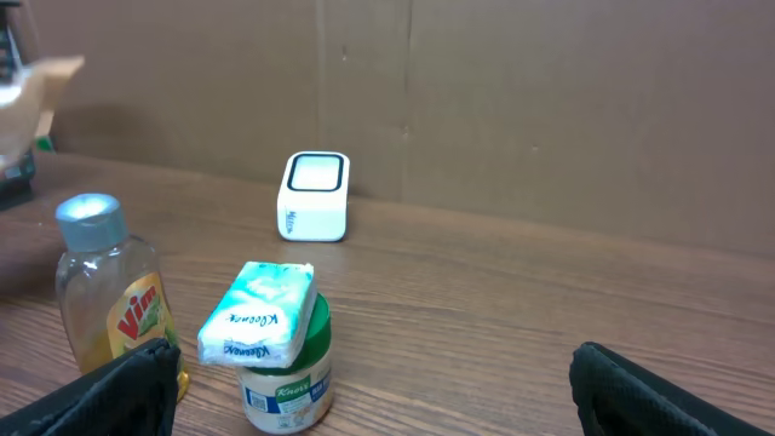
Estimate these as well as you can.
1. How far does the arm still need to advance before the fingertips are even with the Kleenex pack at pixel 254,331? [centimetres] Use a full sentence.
The remaining forward travel before the fingers are even with the Kleenex pack at pixel 254,331 is 9.4 cm.
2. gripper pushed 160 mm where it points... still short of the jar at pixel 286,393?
nope
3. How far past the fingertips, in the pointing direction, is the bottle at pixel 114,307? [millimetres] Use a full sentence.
Along the tool axis, the bottle at pixel 114,307 sits beyond the tool tip by 120 mm.
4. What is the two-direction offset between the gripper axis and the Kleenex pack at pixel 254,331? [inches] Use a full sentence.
To center the Kleenex pack at pixel 254,331 on the tool axis, the gripper moves 2.8 in to the left and 2.9 in down.
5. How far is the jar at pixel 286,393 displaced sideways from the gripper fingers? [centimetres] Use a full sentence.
The lateral move that lines the hand up with the jar at pixel 286,393 is 6.3 cm to the left.
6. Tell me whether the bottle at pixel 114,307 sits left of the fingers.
yep
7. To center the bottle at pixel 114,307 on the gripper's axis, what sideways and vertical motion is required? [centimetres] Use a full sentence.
The sideways and vertical offset from the gripper's axis to the bottle at pixel 114,307 is 16.5 cm to the left and 7.8 cm down.
